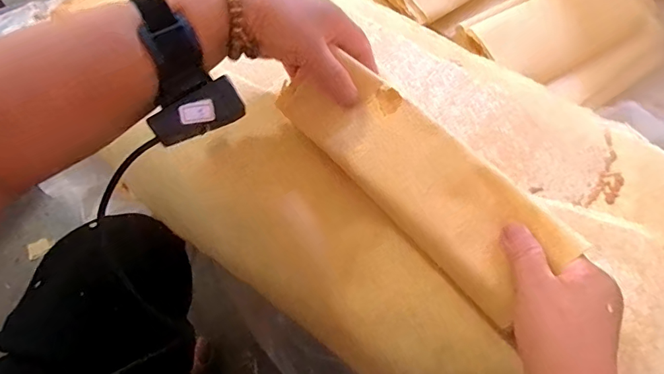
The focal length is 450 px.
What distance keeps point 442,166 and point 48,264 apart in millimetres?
468

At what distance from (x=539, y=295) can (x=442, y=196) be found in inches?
4.02

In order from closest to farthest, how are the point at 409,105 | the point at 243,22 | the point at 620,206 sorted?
the point at 243,22
the point at 409,105
the point at 620,206

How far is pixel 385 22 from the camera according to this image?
0.514 m

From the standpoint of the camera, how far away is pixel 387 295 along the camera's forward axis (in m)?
0.385

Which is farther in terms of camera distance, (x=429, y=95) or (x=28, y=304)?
(x=28, y=304)

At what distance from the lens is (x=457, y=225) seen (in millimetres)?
358

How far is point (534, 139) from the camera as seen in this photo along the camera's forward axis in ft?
1.490

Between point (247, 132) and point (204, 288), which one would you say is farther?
point (204, 288)

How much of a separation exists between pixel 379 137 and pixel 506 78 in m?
0.201

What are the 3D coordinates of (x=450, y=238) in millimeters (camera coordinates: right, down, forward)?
(94, 41, 360)

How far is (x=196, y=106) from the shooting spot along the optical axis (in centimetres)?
34.1

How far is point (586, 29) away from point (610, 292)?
0.433m

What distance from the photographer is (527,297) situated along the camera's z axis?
11.96 inches

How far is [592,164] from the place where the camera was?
440 millimetres

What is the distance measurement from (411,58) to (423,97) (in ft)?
0.172

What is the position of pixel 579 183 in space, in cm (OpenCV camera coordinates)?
(23.6, -0.3, 43.1)

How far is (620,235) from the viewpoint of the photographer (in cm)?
39.7

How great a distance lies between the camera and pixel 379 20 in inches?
20.22

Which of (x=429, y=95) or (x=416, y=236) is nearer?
(x=416, y=236)

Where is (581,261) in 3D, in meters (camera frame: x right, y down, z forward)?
(0.173, 0.051, 0.313)

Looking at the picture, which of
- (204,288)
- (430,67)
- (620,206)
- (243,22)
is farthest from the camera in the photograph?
(204,288)

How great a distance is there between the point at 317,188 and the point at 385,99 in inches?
3.84
